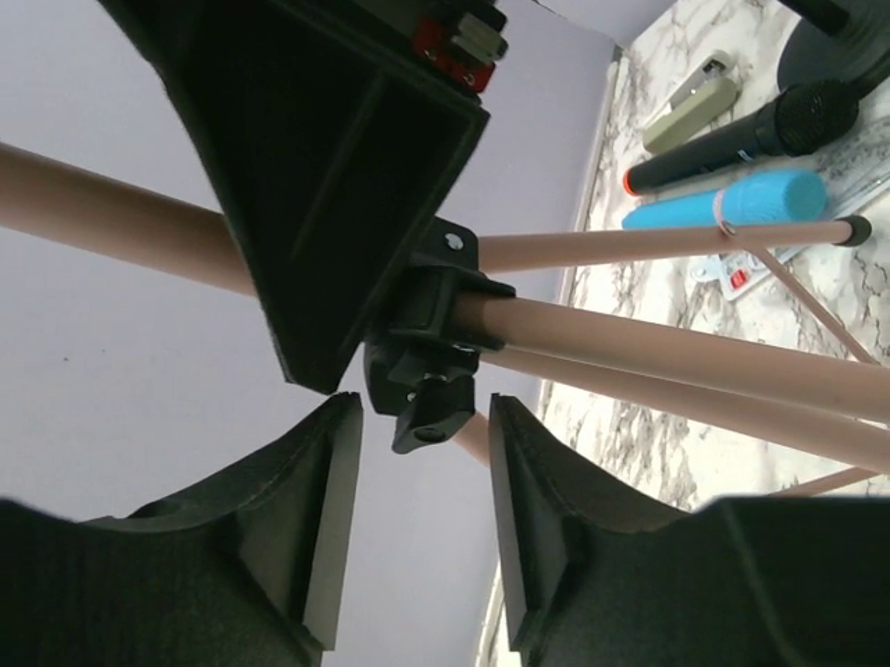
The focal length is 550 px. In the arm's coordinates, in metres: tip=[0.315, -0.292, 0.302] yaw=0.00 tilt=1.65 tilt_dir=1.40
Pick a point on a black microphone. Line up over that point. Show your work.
Black microphone: at (811, 114)
Where the gripper would land: (425, 409)
Gap right in the image: about 0.101 m
Gap up in the image: about 0.277 m
Image right, in the arm's axes = (cos(yaw), sin(yaw)) = (cos(0.00), sin(0.00)) = (1.000, 0.000)
Image up, in the arm's axes = (-sin(yaw), cos(yaw)) = (0.000, 1.000)
Move = gap right * image right + gap up * image up = 0.101 * (1.000, 0.000) + 0.277 * (0.000, 1.000) = (0.101, 0.277) m
Target = tip + move = (0.315, -0.292) + (0.101, 0.277) = (0.416, -0.015) m
Distance to move = sqrt(0.101^2 + 0.277^2) = 0.295 m
Lined up already (within 0.02 m)? 0.295 >= 0.02, so no
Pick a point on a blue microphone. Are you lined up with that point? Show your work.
Blue microphone: at (793, 195)
Where the gripper would land: (425, 409)
Gap right in the image: about 0.058 m
Gap up in the image: about 0.234 m
Image right, in the arm's axes = (cos(yaw), sin(yaw)) = (cos(0.00), sin(0.00)) = (1.000, 0.000)
Image up, in the arm's axes = (-sin(yaw), cos(yaw)) = (0.000, 1.000)
Move = gap right * image right + gap up * image up = 0.058 * (1.000, 0.000) + 0.234 * (0.000, 1.000) = (0.058, 0.234) m
Target = tip + move = (0.315, -0.292) + (0.058, 0.234) = (0.373, -0.058) m
Distance to move = sqrt(0.058^2 + 0.234^2) = 0.241 m
Lined up (within 0.02 m)? 0.241 >= 0.02, so no
